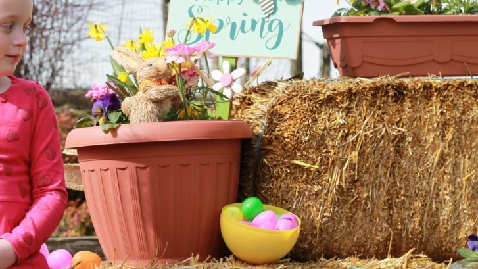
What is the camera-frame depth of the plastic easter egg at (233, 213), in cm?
221.7
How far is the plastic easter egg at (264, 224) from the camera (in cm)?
217.4
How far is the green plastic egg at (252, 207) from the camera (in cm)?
224.0
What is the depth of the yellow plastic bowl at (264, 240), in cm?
215.0
